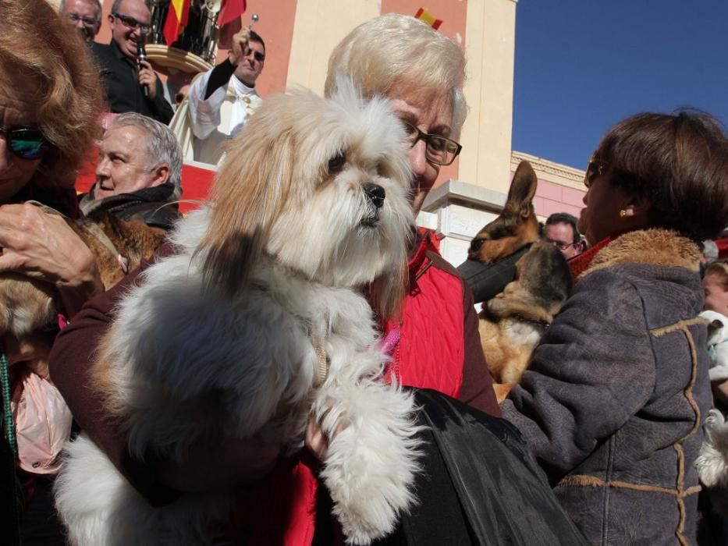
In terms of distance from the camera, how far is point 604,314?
1977 mm

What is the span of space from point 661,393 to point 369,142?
4.31ft

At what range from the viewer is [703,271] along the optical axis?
3695 millimetres

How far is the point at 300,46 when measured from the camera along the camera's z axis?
12281mm

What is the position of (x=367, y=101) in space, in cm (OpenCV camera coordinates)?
(1, -57, 187)

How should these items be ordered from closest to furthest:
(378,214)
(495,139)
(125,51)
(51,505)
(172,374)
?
1. (172,374)
2. (378,214)
3. (51,505)
4. (125,51)
5. (495,139)

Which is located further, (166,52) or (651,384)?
(166,52)

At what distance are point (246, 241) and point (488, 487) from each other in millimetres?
862

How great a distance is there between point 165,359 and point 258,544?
53 cm

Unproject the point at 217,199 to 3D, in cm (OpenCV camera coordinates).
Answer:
(-42, -21, 161)

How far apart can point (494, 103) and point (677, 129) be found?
12904 millimetres

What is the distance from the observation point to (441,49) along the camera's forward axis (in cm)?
202

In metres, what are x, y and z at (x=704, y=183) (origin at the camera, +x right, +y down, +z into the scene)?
(1.27, -0.33, 2.11)

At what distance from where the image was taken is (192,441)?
1438 mm

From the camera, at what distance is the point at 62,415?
2.03 metres

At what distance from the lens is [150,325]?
4.85 ft

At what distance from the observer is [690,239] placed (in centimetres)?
221

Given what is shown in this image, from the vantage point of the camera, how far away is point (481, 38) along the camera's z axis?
1458cm

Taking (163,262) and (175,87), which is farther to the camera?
(175,87)

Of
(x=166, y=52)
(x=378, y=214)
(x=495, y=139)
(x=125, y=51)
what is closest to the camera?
(x=378, y=214)

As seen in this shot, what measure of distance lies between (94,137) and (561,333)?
187 centimetres

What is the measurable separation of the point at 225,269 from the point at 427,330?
679mm

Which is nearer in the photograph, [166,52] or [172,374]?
[172,374]
